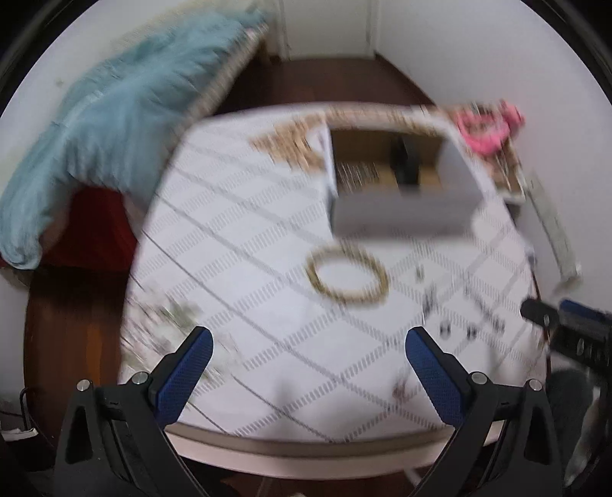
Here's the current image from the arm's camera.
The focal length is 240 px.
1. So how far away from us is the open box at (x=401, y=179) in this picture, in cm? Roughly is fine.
Estimated at 28 cm.
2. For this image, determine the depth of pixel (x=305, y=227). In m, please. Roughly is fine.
It's 0.27 m away.
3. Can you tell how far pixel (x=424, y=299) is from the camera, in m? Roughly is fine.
Estimated at 0.23 m.
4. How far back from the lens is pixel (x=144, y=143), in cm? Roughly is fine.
I'd say 28 cm.
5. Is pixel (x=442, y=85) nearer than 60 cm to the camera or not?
no
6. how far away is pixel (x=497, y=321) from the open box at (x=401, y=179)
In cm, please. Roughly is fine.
Straight line: 22 cm.
